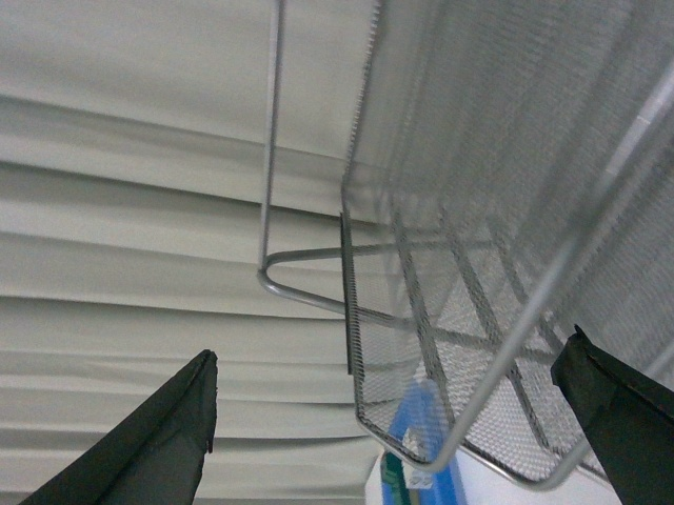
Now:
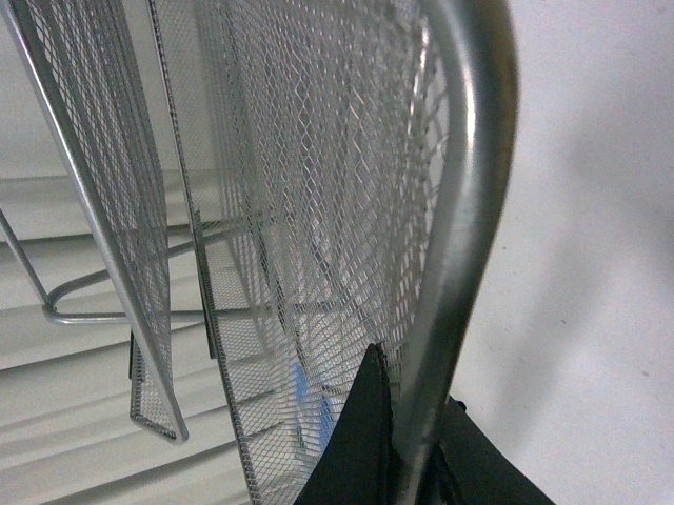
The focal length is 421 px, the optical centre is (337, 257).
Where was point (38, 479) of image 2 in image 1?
hidden
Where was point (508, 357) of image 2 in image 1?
out of view
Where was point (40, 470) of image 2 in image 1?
hidden
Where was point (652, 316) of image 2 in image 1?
out of view
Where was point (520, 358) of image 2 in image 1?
out of view
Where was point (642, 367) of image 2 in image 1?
out of view
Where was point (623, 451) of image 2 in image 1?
out of view
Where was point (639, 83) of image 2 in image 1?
out of view
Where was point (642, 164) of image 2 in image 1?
out of view
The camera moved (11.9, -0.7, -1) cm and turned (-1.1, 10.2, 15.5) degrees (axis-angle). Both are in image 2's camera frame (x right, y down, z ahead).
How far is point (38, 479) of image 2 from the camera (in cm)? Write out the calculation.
In image 1: hidden, so can't triangulate
Depth by eye ≈ 61.4 cm
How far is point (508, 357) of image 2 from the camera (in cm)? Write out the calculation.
In image 1: out of view, so can't triangulate
Depth by eye ≈ 19.9 cm
